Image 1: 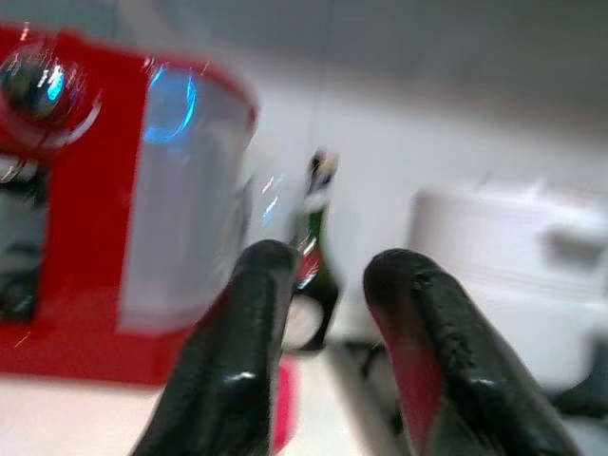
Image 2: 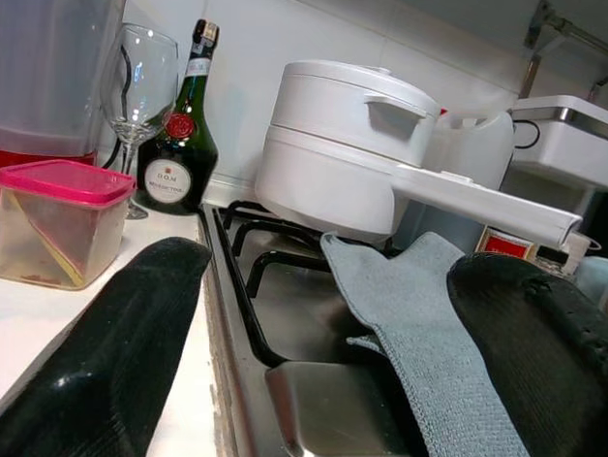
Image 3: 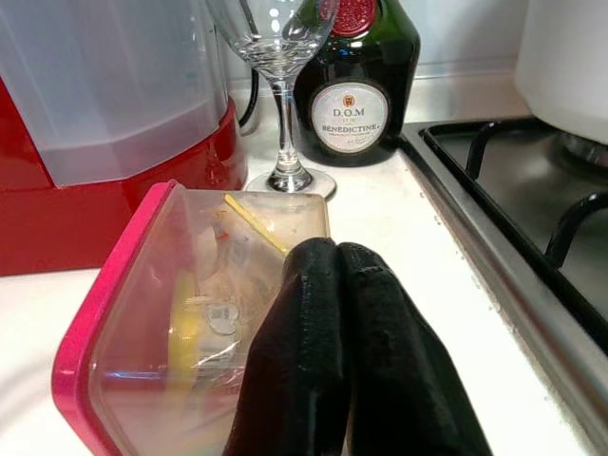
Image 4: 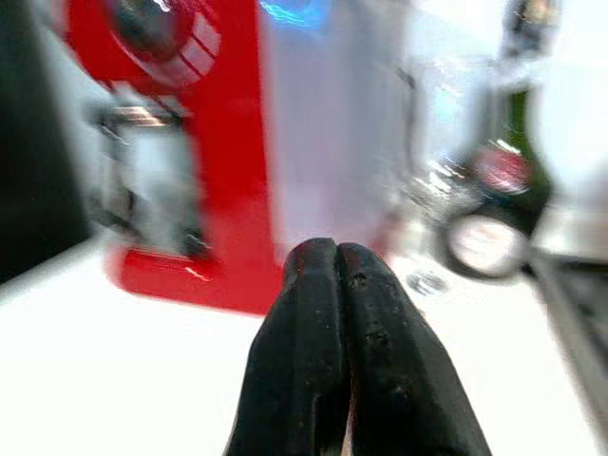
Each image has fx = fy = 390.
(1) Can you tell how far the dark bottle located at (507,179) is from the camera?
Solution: 12.2 inches
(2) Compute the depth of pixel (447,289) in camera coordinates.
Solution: 13.6 inches
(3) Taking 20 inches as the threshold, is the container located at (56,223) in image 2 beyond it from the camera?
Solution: No
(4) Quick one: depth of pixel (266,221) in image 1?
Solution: 20.6 inches
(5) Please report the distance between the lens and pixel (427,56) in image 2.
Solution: 26.2 inches
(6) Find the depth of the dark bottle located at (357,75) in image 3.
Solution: 10.1 inches
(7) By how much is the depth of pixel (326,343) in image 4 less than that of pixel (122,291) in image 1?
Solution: 9.6 inches
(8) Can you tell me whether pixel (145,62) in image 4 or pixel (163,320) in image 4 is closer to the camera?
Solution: Pixel (145,62) in image 4
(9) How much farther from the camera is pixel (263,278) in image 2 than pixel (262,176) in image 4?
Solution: 1.6 inches
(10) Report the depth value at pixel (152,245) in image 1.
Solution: 12.2 inches
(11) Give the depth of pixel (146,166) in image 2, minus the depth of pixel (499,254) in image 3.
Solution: 11.2 inches
